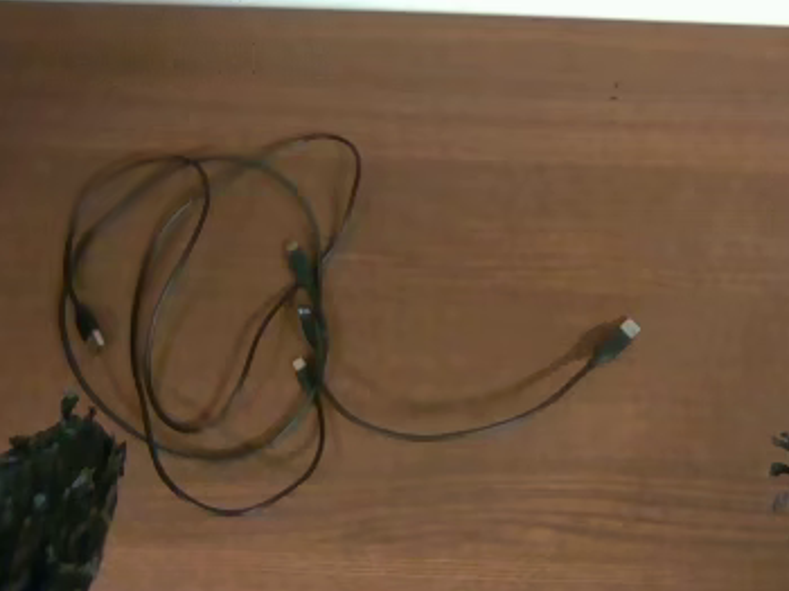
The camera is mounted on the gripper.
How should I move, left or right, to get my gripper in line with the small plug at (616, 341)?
right
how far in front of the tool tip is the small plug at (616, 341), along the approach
34.4 cm
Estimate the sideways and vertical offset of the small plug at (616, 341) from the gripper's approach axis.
9.5 cm to the right; 23.5 cm down
